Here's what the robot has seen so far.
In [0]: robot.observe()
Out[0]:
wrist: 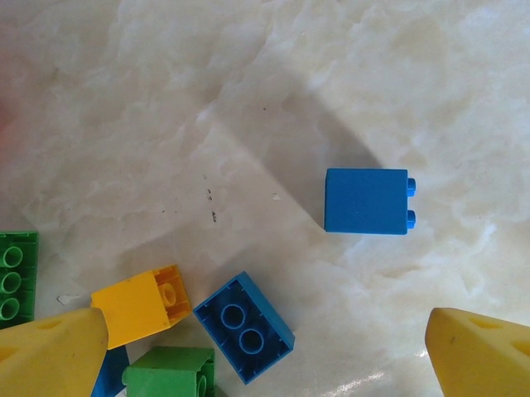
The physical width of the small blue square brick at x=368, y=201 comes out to 3.9 cm.
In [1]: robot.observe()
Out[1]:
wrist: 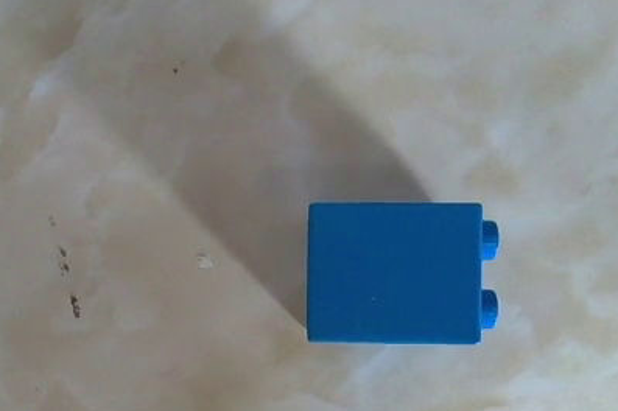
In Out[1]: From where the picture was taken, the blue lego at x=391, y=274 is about 13.6 cm away.
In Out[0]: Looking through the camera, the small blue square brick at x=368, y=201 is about 15.6 cm away.
